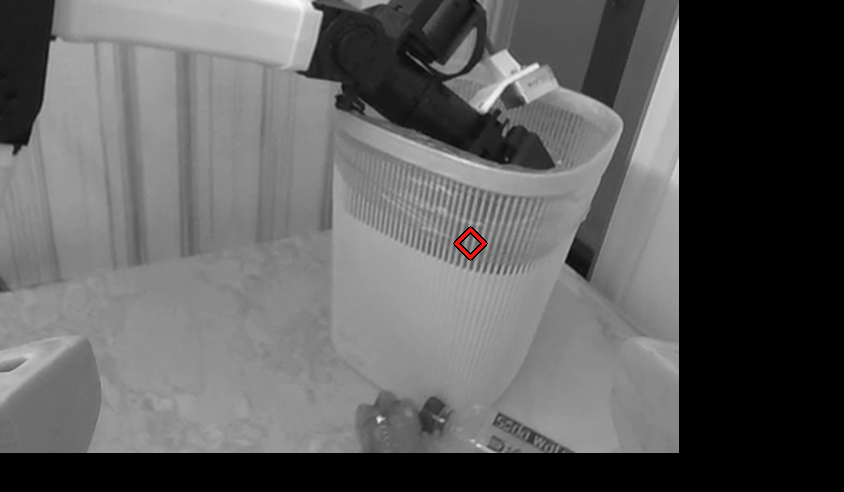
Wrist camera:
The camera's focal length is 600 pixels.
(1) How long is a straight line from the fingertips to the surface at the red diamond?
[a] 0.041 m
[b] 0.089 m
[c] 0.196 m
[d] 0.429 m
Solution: [d] 0.429 m
